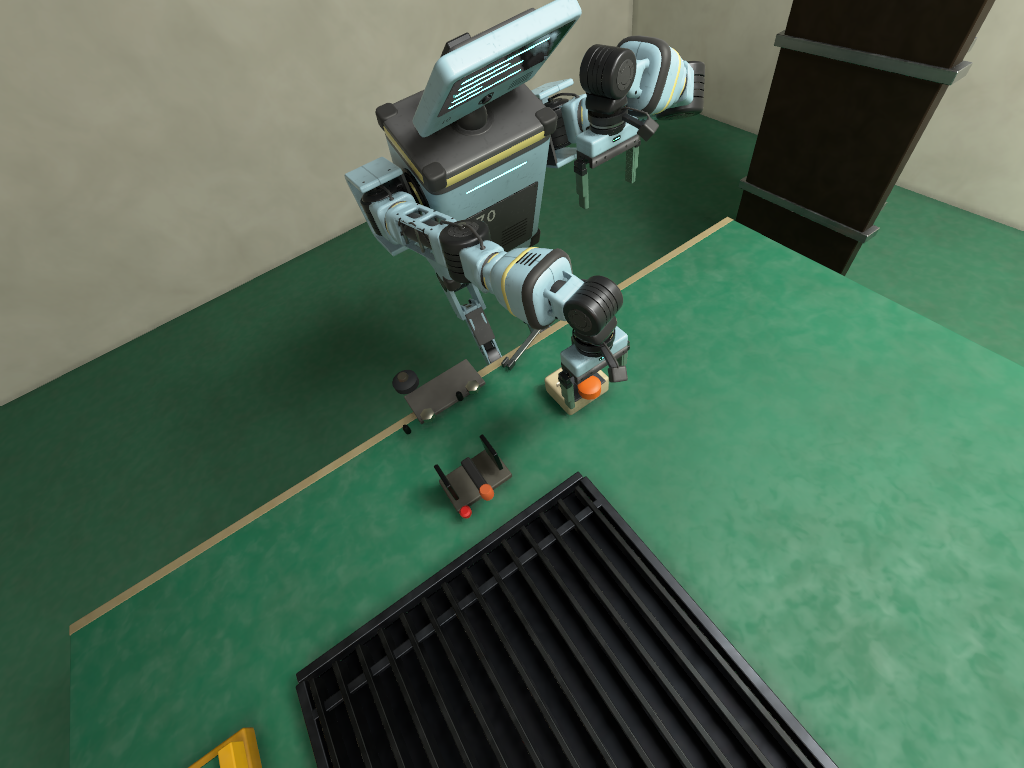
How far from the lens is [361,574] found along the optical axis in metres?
0.924

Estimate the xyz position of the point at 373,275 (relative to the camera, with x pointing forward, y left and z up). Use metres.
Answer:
(2.905, 0.890, 0.697)

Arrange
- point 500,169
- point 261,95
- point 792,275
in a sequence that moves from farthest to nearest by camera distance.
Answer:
point 261,95, point 792,275, point 500,169

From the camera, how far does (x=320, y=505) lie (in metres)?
1.033

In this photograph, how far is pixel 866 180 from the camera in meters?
1.324

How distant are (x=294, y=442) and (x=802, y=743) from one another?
218.0 cm

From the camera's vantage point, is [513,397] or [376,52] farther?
[376,52]

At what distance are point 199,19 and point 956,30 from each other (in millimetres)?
2955

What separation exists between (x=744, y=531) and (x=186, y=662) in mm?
1104

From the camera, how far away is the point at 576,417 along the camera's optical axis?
105.6cm

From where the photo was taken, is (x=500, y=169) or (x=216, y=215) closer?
(x=500, y=169)

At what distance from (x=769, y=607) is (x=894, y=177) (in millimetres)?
1261

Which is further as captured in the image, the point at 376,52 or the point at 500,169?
the point at 376,52

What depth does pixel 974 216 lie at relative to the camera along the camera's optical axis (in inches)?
92.35

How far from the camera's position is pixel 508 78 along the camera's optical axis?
0.896 metres

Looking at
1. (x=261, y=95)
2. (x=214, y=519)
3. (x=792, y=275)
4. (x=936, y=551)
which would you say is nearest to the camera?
(x=936, y=551)

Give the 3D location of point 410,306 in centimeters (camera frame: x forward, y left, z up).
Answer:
(267.0, 60.0, 45.8)

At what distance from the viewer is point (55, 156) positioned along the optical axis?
222.5 centimetres

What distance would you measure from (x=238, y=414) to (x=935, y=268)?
358.3cm

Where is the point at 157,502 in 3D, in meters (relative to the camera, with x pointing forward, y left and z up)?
(2.151, 1.687, -0.564)

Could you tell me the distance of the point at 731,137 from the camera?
3144mm

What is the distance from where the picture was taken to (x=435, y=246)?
2.896 feet

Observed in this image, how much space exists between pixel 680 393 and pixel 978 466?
541 millimetres
